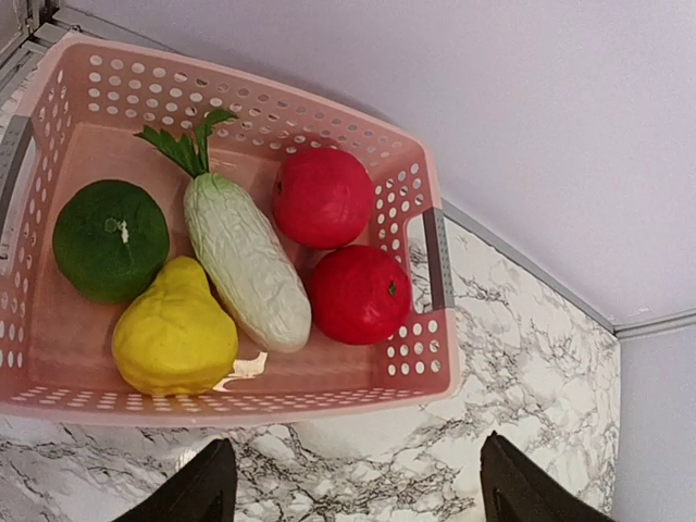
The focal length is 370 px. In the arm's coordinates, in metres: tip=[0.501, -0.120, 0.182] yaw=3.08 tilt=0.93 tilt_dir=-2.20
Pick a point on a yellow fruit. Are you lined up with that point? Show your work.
Yellow fruit: at (175, 342)
Where the gripper would land if it went straight down: (253, 427)
Offset right in the picture ≈ -0.039 m
Offset up in the picture ≈ 0.041 m
Picture right, in the arm's axes = (cos(yaw), sin(yaw)) = (cos(3.08), sin(3.08)) = (-0.998, 0.062)
Picture up, in the arm's axes = (-sin(yaw), cos(yaw)) = (-0.062, -0.998)
Move = offset right × picture right + offset up × picture up = -0.039 × (-0.998, 0.062) + 0.041 × (-0.062, -0.998) = (0.036, -0.043) m
New position = tip + move = (0.501, -0.120) + (0.036, -0.043) = (0.537, -0.163) m
Distance to move = √(0.036² + (-0.043)²) = 0.056 m
Lined up (within 0.02 m)? 0.056 ≥ 0.02, so no
